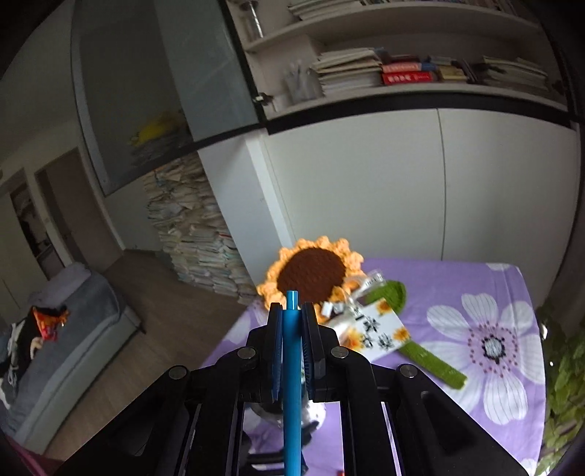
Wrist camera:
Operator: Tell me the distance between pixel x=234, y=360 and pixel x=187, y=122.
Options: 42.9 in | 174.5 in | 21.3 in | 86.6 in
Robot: 21.3 in
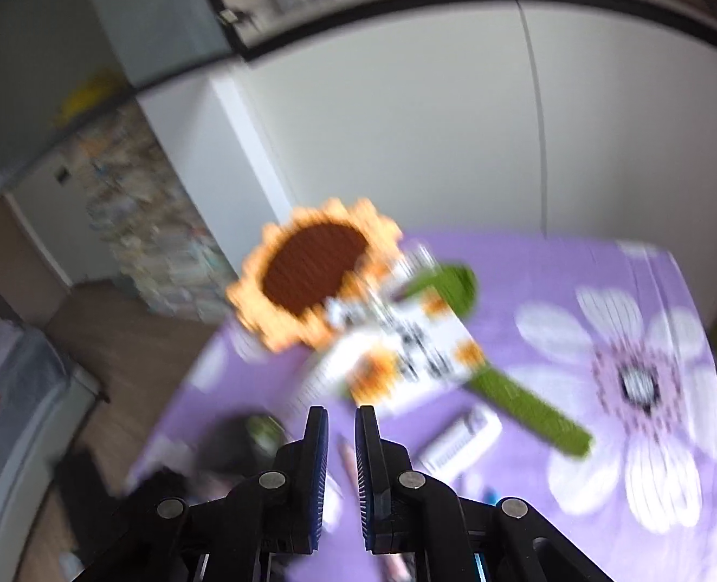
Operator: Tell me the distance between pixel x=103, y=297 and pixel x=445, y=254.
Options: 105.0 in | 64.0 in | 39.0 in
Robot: 105.0 in
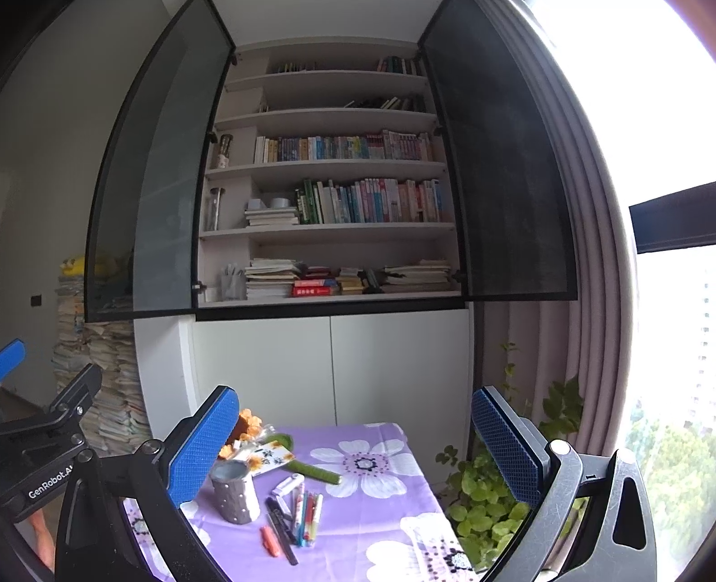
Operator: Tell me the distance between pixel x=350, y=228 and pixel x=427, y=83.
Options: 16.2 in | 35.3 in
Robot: 35.3 in
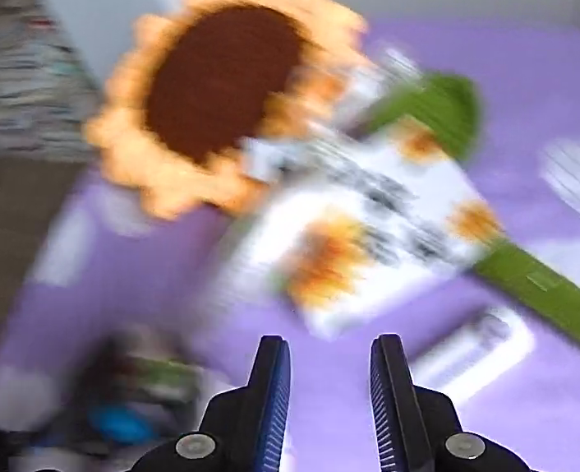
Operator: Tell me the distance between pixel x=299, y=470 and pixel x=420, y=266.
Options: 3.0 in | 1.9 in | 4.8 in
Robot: 4.8 in
